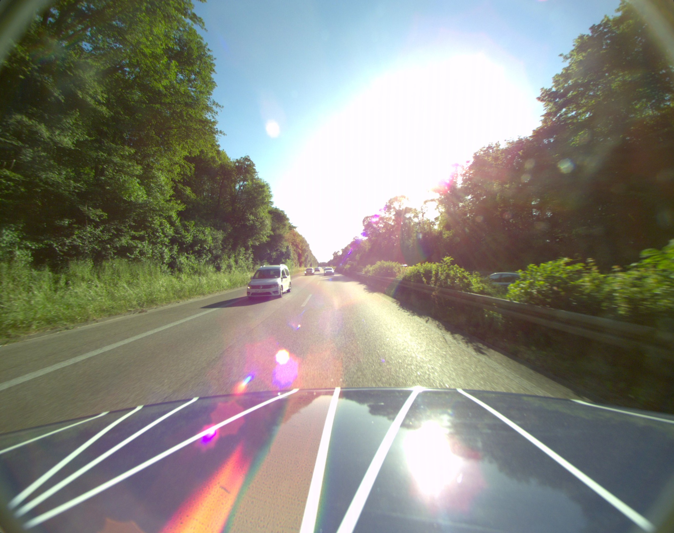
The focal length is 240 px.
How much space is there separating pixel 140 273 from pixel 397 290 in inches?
556

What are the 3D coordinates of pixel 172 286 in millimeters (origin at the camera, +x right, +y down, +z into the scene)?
(-8962, 916, 12790)

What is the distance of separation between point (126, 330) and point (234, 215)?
32379 millimetres

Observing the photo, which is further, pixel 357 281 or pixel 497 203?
pixel 497 203

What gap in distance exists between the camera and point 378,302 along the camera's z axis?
10403mm

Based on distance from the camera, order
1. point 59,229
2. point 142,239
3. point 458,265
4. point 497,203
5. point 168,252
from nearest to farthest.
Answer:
1. point 59,229
2. point 142,239
3. point 168,252
4. point 497,203
5. point 458,265

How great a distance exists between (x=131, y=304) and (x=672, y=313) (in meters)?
14.0

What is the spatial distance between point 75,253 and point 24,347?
764 centimetres

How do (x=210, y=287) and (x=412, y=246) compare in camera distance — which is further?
(x=412, y=246)

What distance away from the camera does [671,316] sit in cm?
260

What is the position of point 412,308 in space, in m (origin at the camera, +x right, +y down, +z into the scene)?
(2.72, 1.43, 8.71)

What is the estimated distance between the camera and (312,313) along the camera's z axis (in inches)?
340

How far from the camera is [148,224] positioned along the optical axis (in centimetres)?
1540

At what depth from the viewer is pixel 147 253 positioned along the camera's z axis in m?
15.3

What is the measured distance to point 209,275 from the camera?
812 inches

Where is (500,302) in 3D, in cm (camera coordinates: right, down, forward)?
(427, 88, 621)

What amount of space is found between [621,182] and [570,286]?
20132mm

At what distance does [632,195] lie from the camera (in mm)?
15447

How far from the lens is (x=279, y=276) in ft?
46.7

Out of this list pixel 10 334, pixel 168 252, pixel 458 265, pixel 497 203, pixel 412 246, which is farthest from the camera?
pixel 412 246

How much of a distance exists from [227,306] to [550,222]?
3342cm

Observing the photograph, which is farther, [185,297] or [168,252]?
[168,252]

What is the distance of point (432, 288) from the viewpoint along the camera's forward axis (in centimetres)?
906
